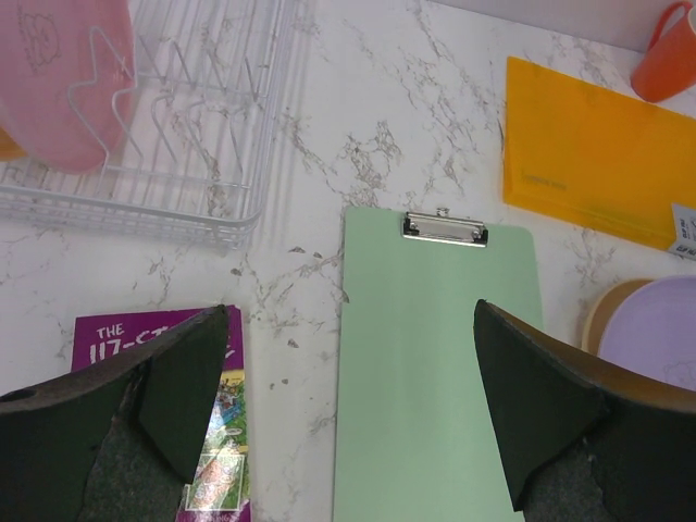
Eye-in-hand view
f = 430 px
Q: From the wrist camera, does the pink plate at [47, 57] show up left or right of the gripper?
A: left
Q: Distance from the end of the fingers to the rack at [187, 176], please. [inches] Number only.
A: 13.1
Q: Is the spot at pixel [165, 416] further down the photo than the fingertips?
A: yes
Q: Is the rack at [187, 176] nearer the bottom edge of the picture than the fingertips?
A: no
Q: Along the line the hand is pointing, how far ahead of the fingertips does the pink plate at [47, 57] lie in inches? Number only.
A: 9.6
